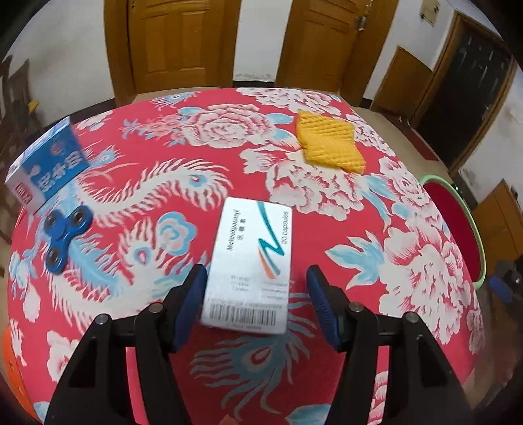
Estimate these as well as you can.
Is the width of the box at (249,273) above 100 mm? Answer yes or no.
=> No.
